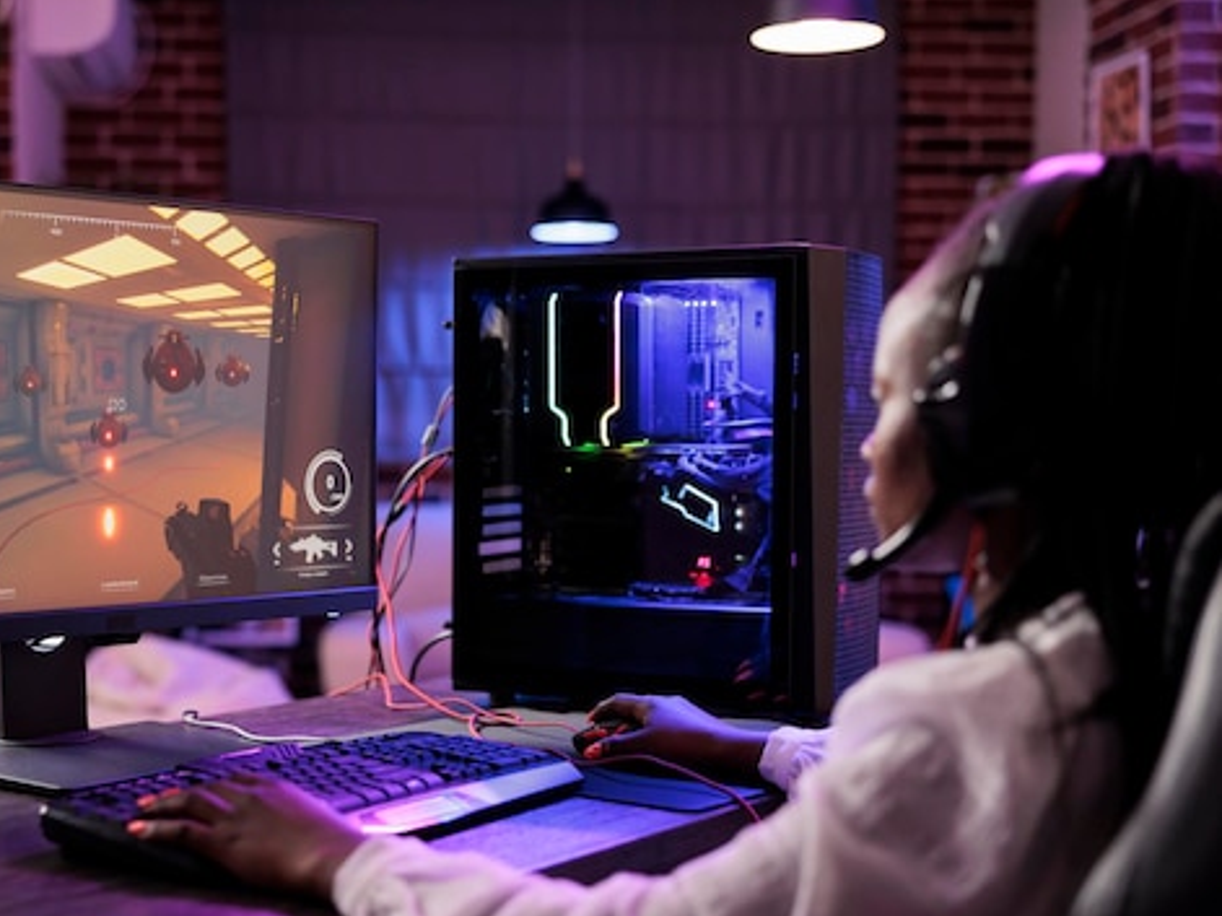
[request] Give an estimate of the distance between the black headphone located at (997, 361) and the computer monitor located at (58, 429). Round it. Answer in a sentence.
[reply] From the black headphone located at (997, 361) to the computer monitor located at (58, 429) it is 0.8 metres.
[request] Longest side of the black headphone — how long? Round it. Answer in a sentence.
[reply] End to end, the black headphone spans about 0.3 metres.
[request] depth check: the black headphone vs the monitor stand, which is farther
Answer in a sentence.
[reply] From the camera's viewpoint, the farther of the black headphone and the monitor stand is the monitor stand.
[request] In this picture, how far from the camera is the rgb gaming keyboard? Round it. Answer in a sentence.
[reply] Judging by eye, the rgb gaming keyboard is 2.0 metres from the camera.
